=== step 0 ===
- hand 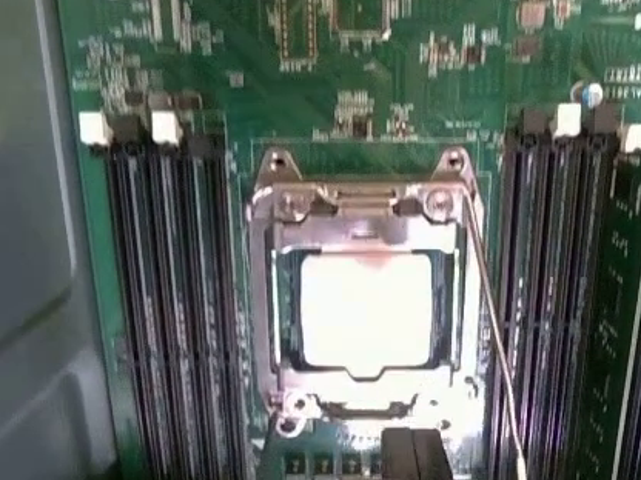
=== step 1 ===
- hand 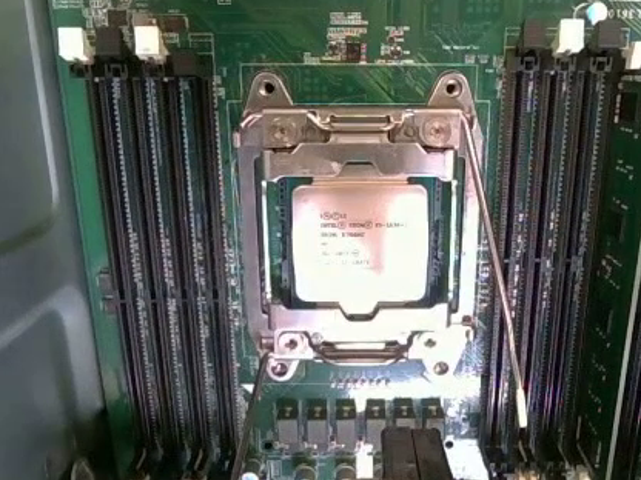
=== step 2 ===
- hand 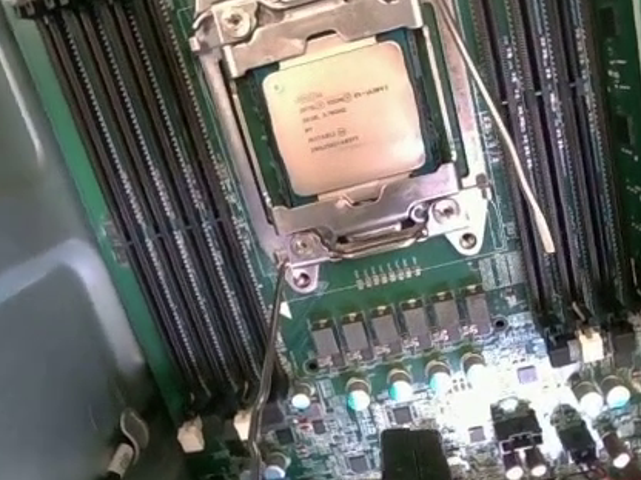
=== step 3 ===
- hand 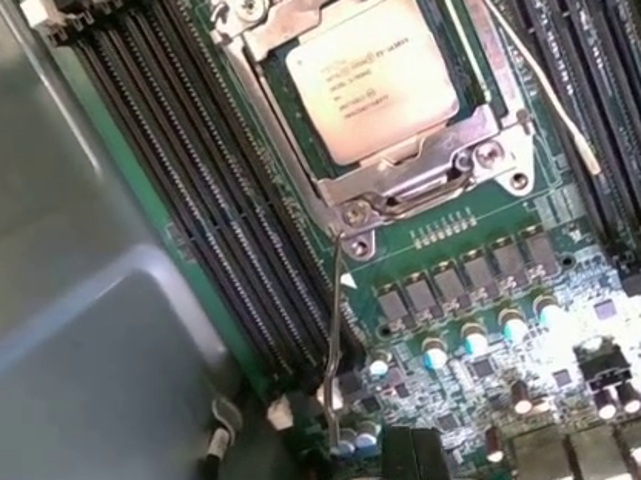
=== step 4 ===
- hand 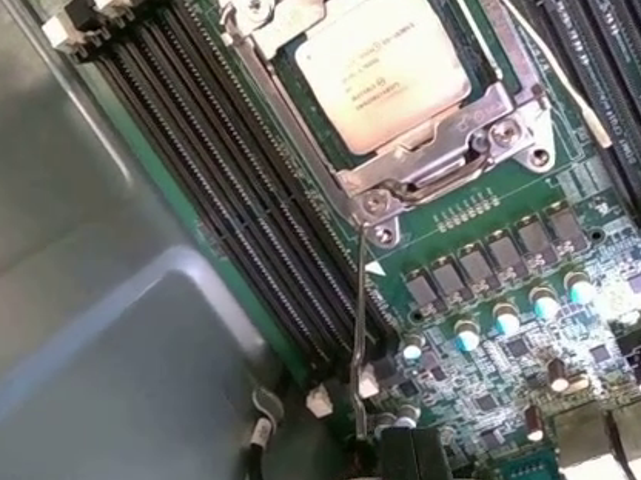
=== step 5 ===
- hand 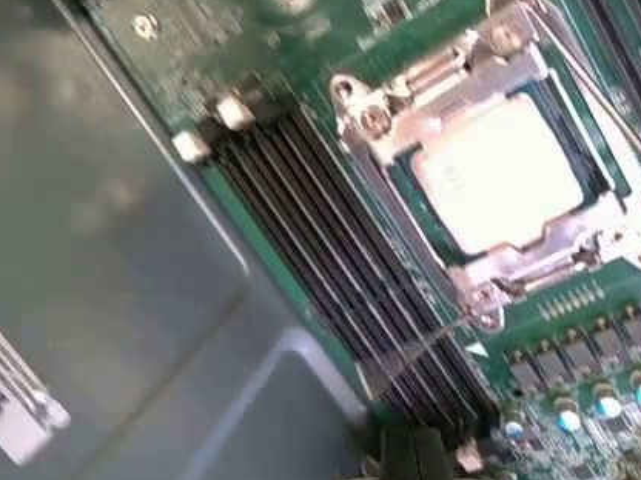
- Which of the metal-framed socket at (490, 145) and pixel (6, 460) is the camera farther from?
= metal-framed socket at (490, 145)
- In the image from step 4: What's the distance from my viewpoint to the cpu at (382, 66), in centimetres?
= 18.0
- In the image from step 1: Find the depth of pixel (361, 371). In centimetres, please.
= 21.1
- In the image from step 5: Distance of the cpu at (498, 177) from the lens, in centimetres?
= 18.4
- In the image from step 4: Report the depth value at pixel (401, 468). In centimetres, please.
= 11.9
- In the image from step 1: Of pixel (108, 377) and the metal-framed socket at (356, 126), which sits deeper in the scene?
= pixel (108, 377)
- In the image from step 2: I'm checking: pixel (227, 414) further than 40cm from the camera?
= No
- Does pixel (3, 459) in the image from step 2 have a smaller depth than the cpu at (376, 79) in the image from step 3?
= Yes
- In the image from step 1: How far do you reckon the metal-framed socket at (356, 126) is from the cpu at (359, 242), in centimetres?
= 3.6
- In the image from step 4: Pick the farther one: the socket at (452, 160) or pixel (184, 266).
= pixel (184, 266)
